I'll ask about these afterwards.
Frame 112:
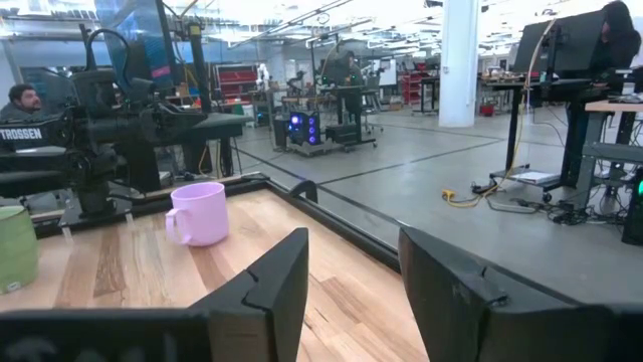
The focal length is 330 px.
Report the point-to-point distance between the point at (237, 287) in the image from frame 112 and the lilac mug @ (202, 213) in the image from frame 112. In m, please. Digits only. 0.49
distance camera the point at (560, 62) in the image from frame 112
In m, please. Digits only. 2.49
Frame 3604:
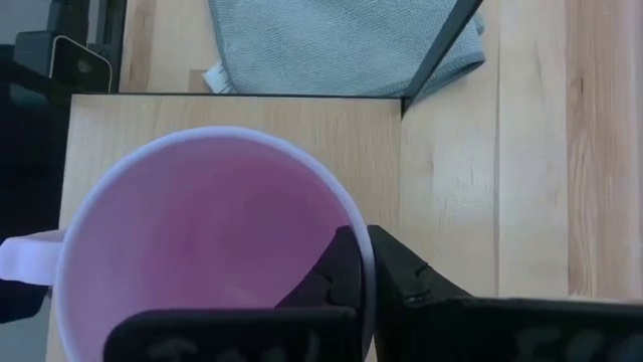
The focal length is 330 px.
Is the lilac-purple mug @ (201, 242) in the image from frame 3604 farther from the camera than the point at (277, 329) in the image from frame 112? yep
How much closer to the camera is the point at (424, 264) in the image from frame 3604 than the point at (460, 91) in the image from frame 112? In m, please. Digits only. 5.14
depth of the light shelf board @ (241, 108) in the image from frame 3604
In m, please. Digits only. 0.19
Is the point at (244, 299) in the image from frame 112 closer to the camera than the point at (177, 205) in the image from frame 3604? yep
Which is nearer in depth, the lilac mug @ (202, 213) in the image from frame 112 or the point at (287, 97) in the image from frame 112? lilac mug @ (202, 213) in the image from frame 112
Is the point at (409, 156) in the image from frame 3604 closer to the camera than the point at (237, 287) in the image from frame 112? nope
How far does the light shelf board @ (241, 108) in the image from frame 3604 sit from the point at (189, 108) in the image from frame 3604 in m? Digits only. 0.03
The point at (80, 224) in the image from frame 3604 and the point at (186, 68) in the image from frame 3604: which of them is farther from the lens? point at (186, 68) in the image from frame 3604
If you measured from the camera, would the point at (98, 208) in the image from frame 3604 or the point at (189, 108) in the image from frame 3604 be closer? point at (98, 208) in the image from frame 3604
